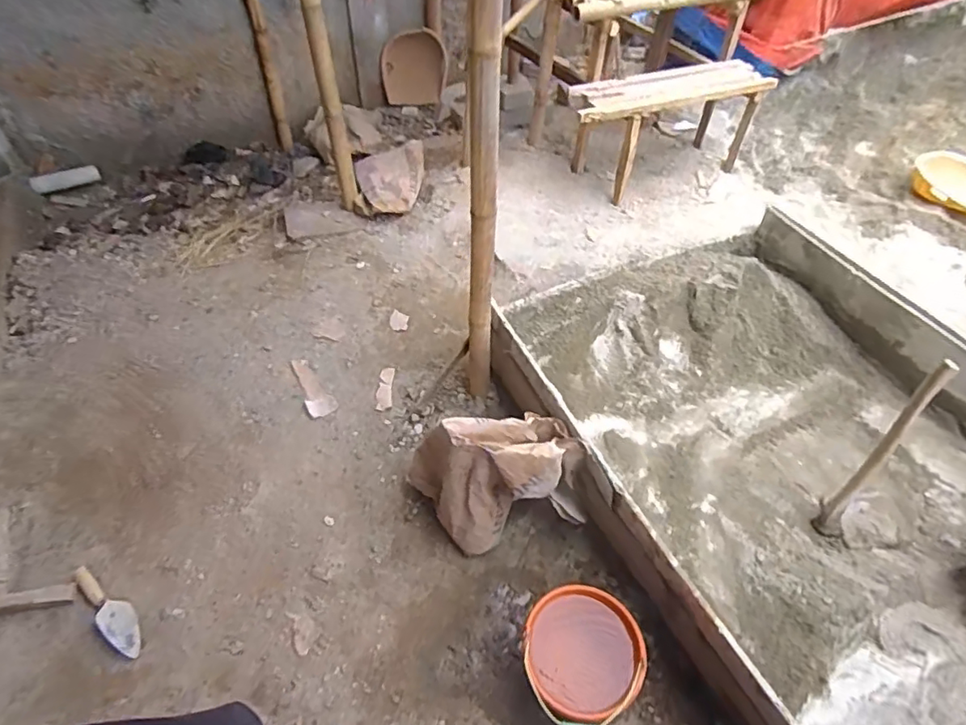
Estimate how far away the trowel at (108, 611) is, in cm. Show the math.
Edges: (84, 566), (131, 659)
Actual span ≈ 28.2 cm
Apparent span = sqrt((131 - 84)^2 + (659 - 566)^2) = 104 px
Focal length ≈ 560 px
Distance from the camera = focal length * actual span / apparent span = 560 * 28.2 / 104 = 151.8 cm
